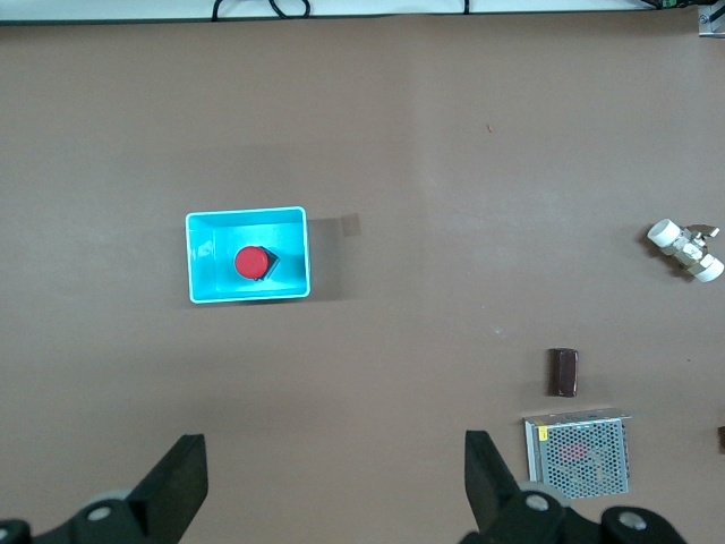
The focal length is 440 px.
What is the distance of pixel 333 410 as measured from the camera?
1.969 feet

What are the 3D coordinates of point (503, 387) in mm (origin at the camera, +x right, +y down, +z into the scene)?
(188, 151, 600)

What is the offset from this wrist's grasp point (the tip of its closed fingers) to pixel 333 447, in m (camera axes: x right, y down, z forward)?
(-0.034, 0.171, 0.437)

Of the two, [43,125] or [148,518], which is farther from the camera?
[43,125]

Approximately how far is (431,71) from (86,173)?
486mm

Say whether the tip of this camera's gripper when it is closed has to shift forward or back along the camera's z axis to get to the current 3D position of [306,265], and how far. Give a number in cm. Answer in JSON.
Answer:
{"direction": "forward", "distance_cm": 37.9}

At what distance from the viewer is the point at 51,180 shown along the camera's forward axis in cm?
59.1

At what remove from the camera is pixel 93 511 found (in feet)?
0.336

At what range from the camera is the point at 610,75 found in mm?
590

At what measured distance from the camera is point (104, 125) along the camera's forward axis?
0.589 m

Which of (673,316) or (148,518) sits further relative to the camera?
(673,316)

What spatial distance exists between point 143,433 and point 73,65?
50.9 cm

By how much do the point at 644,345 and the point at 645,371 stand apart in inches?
1.43

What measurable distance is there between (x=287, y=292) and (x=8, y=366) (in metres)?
0.404

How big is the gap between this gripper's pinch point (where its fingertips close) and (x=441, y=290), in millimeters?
449

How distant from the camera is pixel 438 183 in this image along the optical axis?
59.3 centimetres

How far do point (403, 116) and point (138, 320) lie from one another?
1.491 ft

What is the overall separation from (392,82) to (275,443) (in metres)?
0.517

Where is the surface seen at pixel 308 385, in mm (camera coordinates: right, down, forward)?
(-78, 149, 599)

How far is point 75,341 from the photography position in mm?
596

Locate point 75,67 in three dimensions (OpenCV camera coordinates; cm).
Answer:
(-39.2, -28.3, 58.7)

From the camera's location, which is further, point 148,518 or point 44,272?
point 44,272

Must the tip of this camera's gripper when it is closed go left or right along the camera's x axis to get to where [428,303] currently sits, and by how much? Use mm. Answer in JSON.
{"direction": "right", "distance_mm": 95}

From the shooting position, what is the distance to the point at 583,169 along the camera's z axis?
59.3cm

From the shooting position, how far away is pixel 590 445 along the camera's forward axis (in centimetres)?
57.8
